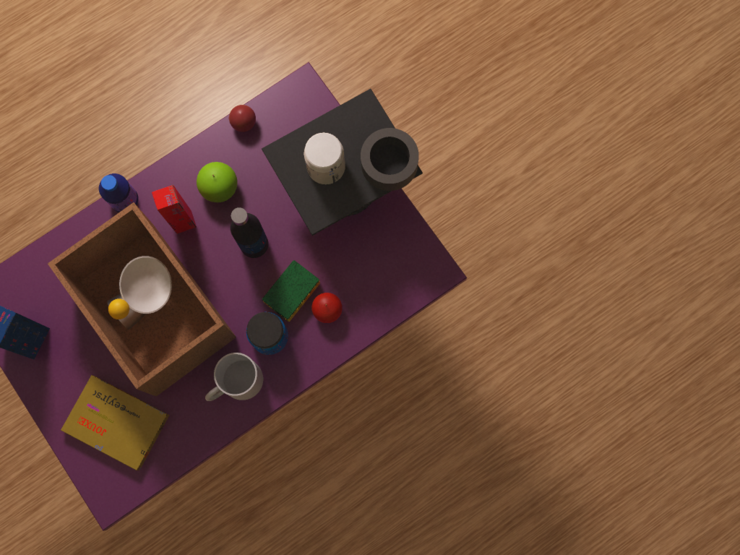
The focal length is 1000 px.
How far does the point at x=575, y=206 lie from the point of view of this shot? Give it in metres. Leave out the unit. 2.84
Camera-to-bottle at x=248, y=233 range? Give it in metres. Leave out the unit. 1.93
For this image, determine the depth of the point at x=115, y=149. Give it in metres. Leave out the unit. 2.89
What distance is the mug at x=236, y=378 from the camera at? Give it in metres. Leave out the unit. 2.03
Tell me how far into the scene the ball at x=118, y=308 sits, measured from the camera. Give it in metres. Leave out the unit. 1.91
